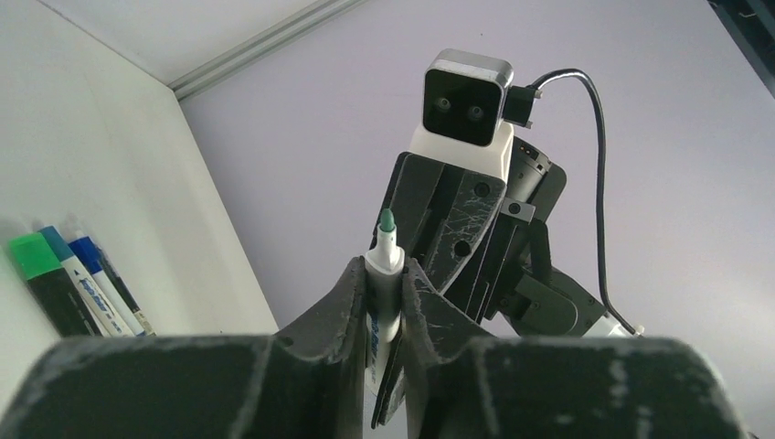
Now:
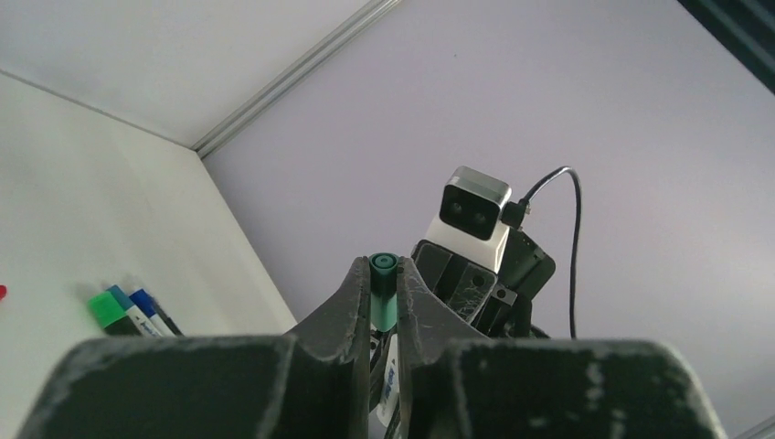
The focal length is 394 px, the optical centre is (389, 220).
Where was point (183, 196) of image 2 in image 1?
[151, 136]
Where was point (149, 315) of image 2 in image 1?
[92, 272]
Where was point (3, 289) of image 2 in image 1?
out of view
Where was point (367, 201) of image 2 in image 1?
[361, 178]
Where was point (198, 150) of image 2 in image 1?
[176, 90]
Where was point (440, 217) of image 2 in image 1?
moved
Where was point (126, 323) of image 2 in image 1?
[60, 277]
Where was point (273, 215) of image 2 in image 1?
[252, 177]
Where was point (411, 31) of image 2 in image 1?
[436, 1]
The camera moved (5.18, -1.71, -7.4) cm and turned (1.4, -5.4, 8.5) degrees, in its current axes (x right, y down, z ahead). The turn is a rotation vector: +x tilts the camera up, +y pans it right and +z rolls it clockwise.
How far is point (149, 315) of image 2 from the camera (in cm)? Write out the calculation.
In image 1: (92, 272)
Lens distortion: small
Without the rotation = (92, 272) rotated by (-1.4, 5.4, -8.5) degrees = (156, 317)
Disparity in x = 156 - 149 = 7 px, too small to triangulate
Estimated depth ≈ 43.8 cm
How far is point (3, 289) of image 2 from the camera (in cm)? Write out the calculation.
In image 1: out of view, so can't triangulate
Estimated depth ≈ 32.2 cm
